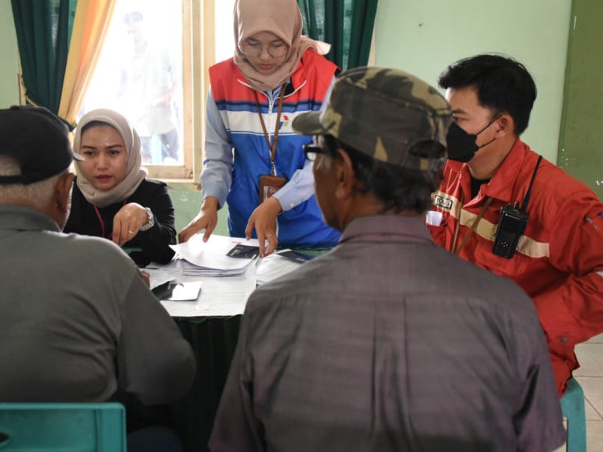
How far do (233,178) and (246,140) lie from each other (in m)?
0.20

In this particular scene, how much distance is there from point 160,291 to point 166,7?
8.60ft

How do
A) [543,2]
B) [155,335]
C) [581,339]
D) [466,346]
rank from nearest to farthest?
[466,346] → [155,335] → [581,339] → [543,2]

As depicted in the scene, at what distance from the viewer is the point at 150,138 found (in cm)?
390

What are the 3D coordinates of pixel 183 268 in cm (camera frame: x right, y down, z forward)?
(-39, 14, 188)

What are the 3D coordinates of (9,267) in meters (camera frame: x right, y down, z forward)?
(-0.49, 0.07, 0.97)

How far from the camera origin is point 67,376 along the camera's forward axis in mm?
1013

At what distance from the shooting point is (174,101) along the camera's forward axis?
3833mm

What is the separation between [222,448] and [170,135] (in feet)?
10.4

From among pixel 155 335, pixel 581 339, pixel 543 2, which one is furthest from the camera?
pixel 543 2

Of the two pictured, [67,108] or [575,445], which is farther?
[67,108]

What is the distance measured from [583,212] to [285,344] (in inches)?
36.8

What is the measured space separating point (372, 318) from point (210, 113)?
167cm

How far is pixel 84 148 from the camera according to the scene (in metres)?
2.11

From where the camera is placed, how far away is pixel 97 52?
3.62 m

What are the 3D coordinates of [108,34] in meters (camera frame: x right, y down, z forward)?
(-1.27, -1.26, 3.74)

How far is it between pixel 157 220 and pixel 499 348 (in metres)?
1.48

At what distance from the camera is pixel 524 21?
11.4 feet

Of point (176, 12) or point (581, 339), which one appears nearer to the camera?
point (581, 339)

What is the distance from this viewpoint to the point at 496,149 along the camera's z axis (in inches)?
63.2

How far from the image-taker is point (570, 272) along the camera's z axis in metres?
1.52

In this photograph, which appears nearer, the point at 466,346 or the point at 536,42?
the point at 466,346

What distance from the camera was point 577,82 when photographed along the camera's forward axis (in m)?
3.48
